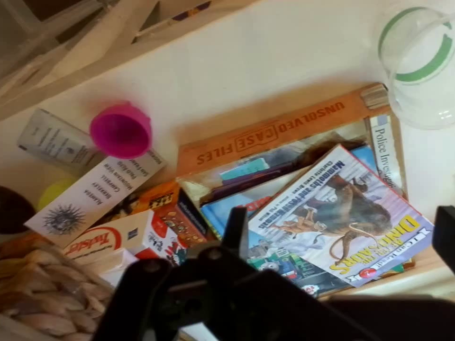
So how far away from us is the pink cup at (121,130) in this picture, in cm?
~38.4 cm
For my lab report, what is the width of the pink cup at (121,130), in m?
~0.061 m
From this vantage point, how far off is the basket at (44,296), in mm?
~301 mm
